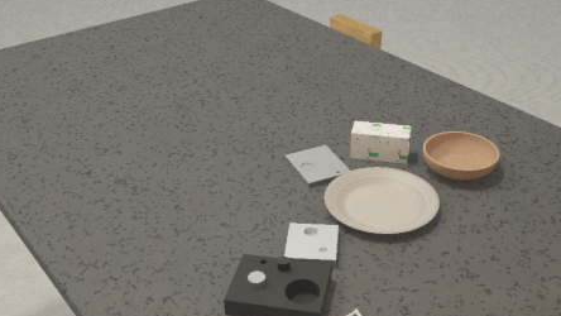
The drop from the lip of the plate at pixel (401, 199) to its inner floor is 1.4 cm.
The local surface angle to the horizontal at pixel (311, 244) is 0°.
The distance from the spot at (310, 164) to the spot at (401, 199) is 17.2 cm.
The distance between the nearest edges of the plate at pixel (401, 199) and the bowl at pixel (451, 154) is 2.9 cm.
